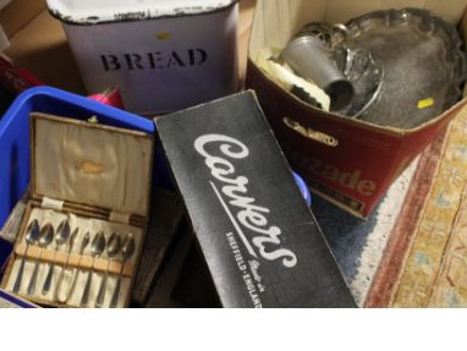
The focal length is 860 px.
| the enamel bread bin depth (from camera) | 1.4 metres |
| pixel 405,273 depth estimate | 1.5 metres |
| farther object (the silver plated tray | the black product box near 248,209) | the silver plated tray |
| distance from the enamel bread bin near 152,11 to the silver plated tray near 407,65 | 0.5 metres |
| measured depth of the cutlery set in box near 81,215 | 1.4 metres |
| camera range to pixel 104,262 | 1.3 metres |
